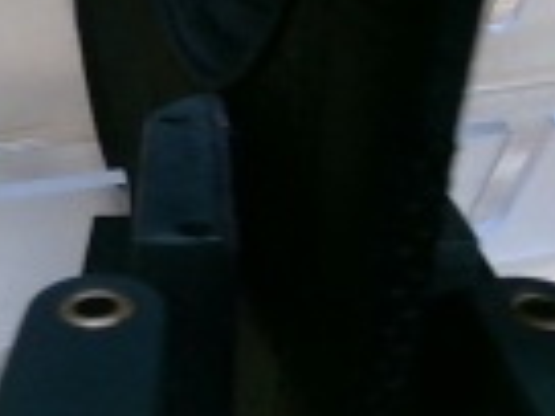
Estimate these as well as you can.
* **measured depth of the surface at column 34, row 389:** 6.2 cm
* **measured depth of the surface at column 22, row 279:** 17.0 cm
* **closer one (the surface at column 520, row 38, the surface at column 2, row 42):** the surface at column 2, row 42
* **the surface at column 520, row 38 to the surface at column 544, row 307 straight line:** 20.9 cm
